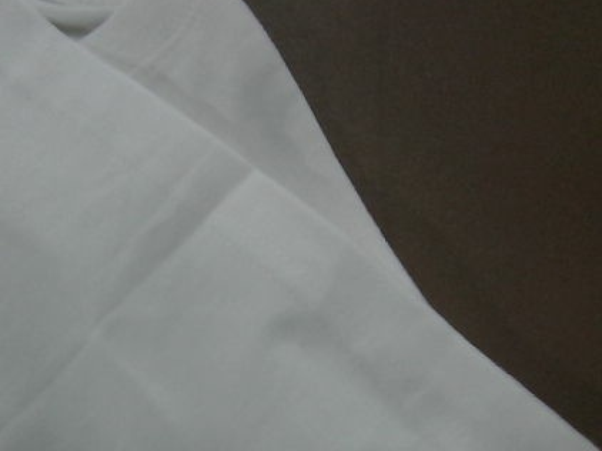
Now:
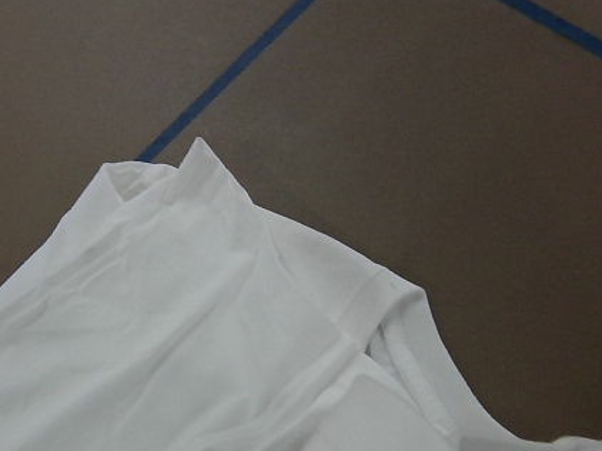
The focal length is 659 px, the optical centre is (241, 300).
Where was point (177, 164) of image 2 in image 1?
out of view
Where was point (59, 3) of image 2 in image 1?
out of view
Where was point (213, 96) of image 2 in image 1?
out of view
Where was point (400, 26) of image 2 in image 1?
out of view
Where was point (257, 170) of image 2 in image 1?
out of view
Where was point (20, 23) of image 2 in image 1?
out of view
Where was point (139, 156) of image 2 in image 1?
out of view
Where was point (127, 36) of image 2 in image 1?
out of view
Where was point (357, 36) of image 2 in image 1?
out of view
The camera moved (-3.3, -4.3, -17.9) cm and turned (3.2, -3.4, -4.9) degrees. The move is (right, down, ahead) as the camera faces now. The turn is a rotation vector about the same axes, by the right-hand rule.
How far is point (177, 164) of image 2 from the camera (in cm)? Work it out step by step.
In image 1: out of view, so can't triangulate
Estimated depth ~ 43.0 cm
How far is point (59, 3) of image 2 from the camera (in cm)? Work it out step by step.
In image 1: out of view, so can't triangulate
Estimated depth ~ 50.5 cm
